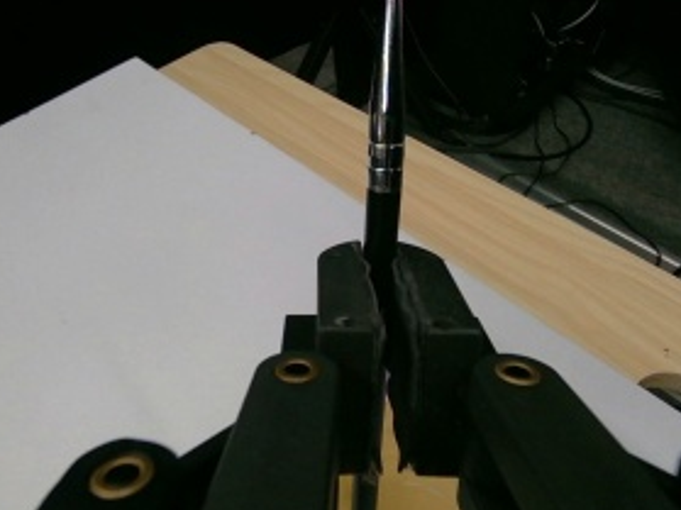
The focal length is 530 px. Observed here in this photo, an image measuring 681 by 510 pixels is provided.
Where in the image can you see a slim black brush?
(381, 162)

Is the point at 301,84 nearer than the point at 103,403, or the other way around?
the point at 103,403

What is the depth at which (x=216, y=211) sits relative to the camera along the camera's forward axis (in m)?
0.383

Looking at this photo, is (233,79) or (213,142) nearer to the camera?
(213,142)

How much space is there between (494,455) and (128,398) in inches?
10.78

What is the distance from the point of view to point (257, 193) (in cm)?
39.1

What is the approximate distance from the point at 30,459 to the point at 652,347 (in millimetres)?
349

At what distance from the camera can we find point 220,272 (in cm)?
34.6

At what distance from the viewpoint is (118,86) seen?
1.664 ft

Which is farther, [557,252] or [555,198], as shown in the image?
[555,198]

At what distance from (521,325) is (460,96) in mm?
1255

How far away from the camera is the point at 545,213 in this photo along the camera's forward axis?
1.257 feet

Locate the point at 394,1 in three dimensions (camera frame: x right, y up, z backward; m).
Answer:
(0.009, 0.045, -0.093)

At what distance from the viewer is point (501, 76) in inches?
53.78

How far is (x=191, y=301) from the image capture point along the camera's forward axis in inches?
13.10

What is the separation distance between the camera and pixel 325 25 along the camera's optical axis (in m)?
1.295

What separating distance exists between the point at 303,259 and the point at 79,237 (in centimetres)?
17.1

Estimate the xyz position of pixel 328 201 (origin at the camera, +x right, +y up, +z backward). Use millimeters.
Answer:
(-9, 38, -379)
